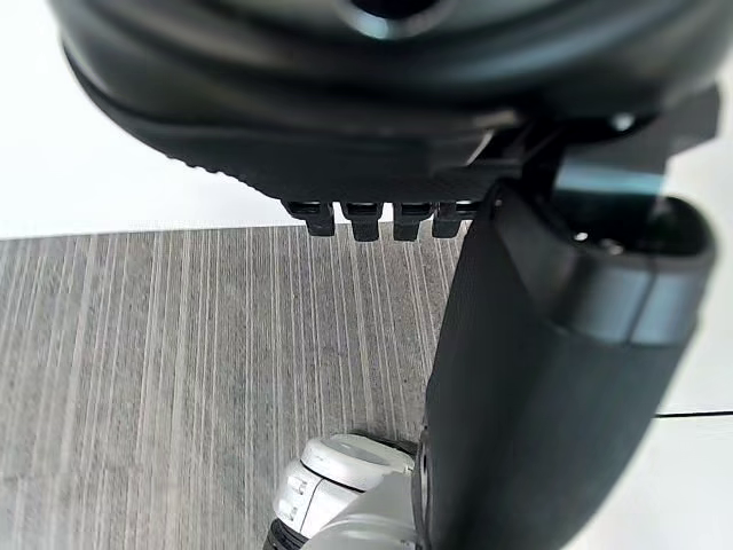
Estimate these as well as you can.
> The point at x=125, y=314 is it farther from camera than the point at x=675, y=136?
Yep.
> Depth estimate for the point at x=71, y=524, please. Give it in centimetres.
47.9 centimetres.
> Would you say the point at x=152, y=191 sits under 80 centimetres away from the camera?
Yep.
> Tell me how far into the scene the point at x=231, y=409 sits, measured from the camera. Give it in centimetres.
55.8 centimetres.
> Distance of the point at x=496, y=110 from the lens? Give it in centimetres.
4.7 centimetres.
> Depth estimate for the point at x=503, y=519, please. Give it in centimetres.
6.2 centimetres.
